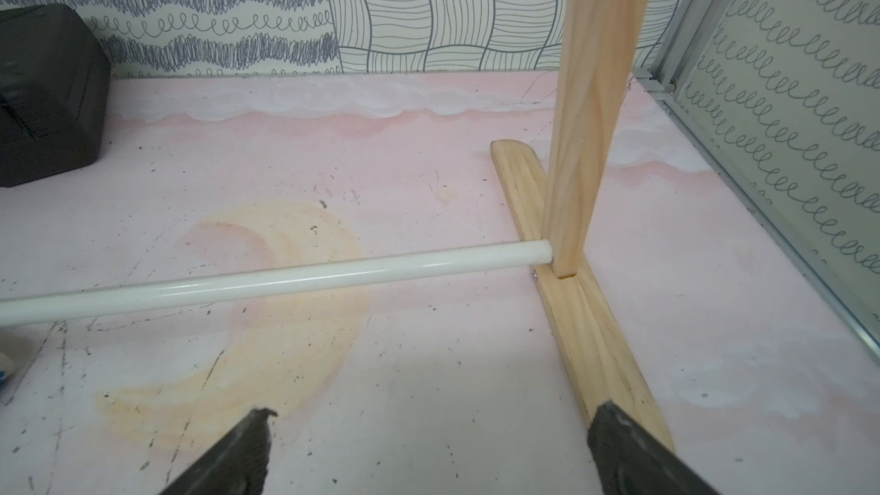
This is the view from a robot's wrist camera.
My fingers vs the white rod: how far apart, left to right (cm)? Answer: About 11.2 centimetres left.
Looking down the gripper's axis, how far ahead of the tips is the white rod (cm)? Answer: Around 8.4 centimetres forward.
